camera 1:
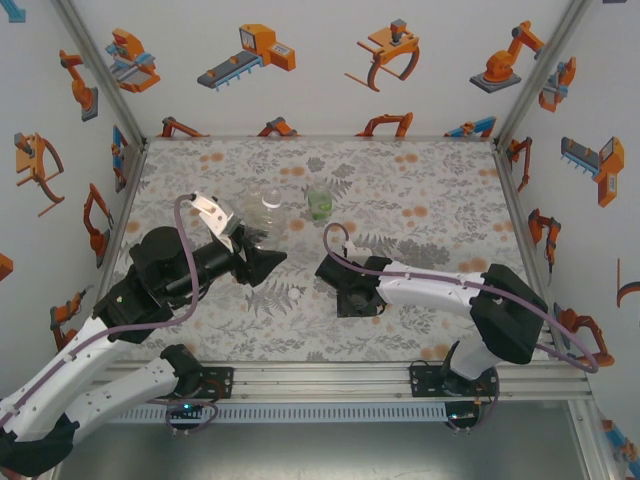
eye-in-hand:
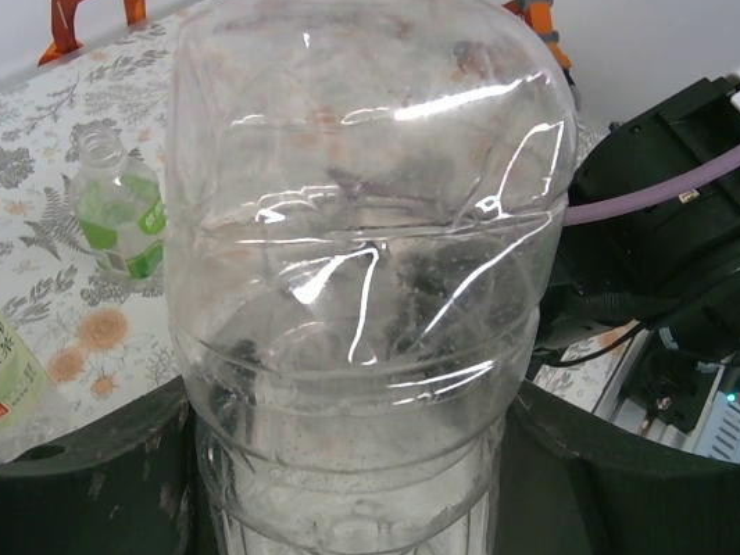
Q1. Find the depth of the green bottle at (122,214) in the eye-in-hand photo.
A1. 16.2 inches

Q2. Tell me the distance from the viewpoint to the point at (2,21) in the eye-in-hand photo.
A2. 23.5 inches

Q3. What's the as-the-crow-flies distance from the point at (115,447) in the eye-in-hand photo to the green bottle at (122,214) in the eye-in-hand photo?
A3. 14.9 inches

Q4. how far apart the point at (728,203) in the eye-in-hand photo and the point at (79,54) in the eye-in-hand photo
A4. 28.4 inches

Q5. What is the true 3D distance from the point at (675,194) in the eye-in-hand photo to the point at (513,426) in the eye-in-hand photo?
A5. 6.8 inches

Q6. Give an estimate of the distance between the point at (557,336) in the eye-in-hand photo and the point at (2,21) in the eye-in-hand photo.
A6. 26.7 inches

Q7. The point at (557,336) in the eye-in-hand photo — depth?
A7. 11.4 inches

